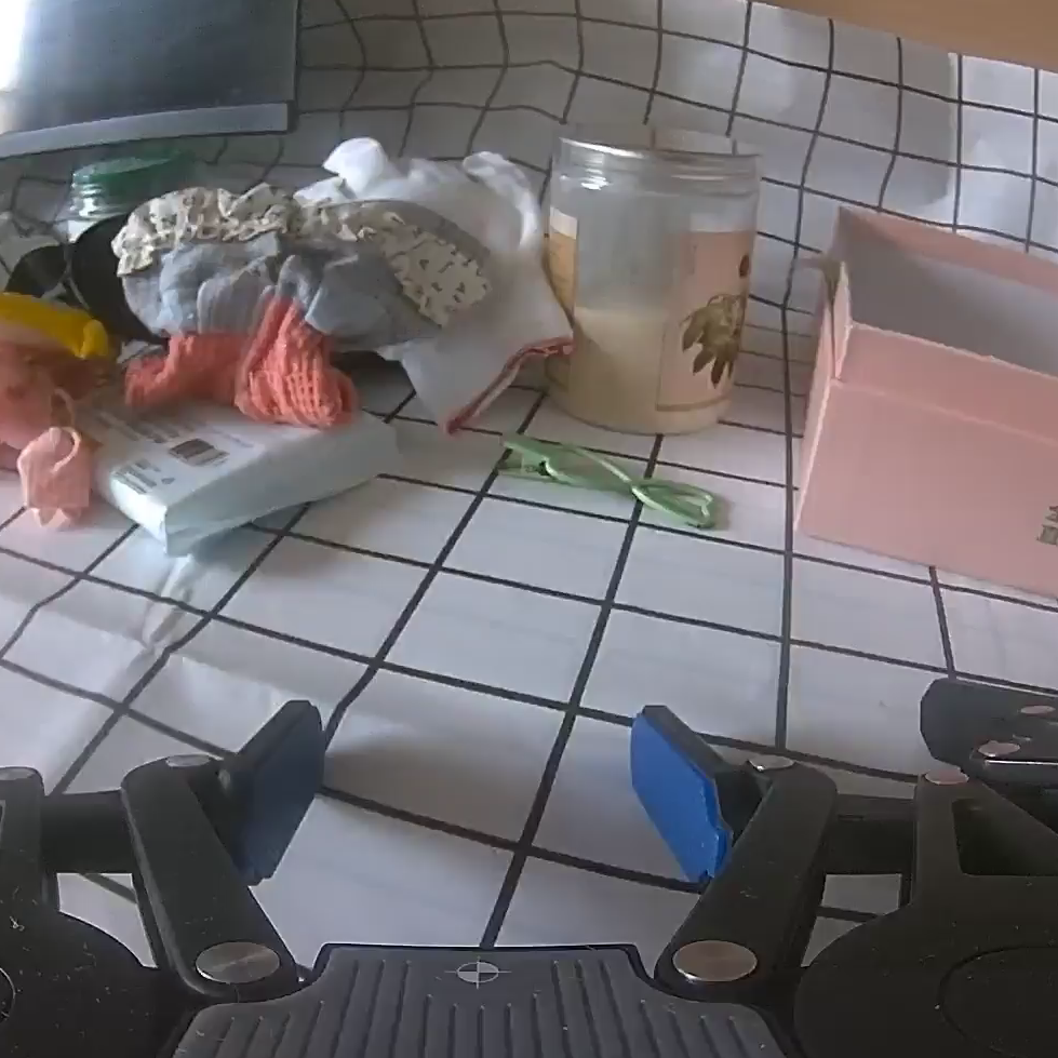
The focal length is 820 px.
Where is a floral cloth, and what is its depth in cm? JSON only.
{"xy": [214, 224], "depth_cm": 25.9}
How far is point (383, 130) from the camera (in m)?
0.45
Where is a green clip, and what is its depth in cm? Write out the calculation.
Pixel: (612, 484)
Edge pixels: (504, 450), (721, 511)
Span in the image = sqrt((721 - 504)**2 + (511 - 450)**2) = 225 px
Physical span ~ 7.6 cm
Depth = focal length * physical span / span in the image = 820 * 7.6 / 225 = 27.7 cm
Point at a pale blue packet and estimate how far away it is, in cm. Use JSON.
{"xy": [246, 472], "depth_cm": 23.6}
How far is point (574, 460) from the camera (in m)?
0.27
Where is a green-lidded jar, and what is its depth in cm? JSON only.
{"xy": [126, 179], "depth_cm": 33.8}
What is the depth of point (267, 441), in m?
0.25
